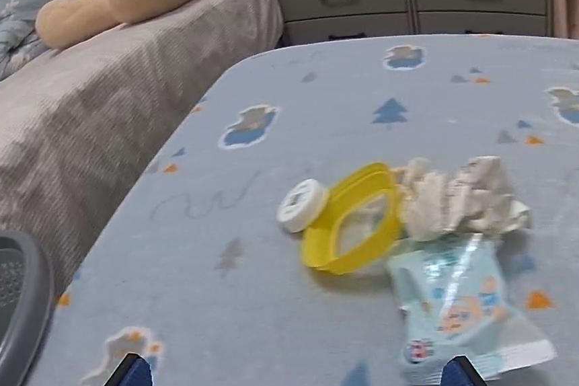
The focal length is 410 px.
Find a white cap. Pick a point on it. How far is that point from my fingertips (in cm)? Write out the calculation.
Where the fingertips would meet: pixel (300, 363), depth ≈ 12.9 cm
White cap: pixel (305, 201), depth ≈ 27.7 cm
Forward = object depth - fingertip depth = 27.7 - 12.9 = 14.8 cm
Right of the fingertips ≈ 0.4 cm
Down from the fingertips ≈ -6.9 cm
Total distance = √(forward² + right² + down²) = √(14.8² + 0.4² + (-6.9)²) = 16.3 cm
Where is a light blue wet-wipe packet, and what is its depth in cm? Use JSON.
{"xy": [448, 282], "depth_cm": 19.6}
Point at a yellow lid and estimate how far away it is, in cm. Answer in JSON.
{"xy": [369, 183], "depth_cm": 26.9}
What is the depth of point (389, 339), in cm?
21.8
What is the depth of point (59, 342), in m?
0.267
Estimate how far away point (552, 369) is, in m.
0.179
